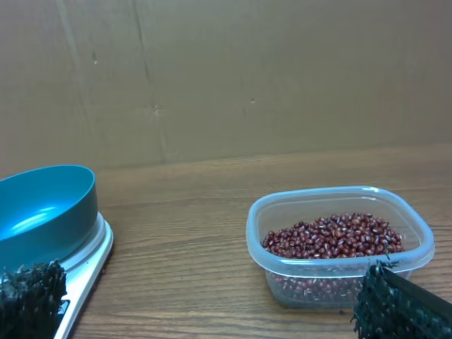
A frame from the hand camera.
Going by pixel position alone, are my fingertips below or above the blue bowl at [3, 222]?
The fingertips appear below the blue bowl at [3, 222] in the picture.
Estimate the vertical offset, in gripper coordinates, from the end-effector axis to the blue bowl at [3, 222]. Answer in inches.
Move 6.2 in down.
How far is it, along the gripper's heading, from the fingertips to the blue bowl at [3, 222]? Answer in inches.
About 10.2 in, forward only.
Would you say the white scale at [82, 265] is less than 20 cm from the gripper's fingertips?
No
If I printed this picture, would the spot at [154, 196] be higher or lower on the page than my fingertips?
In the picture, the spot at [154, 196] appears higher than the fingertips.
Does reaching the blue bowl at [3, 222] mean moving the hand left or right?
Looks like left.
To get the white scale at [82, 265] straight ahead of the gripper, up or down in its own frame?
Move the gripper down.
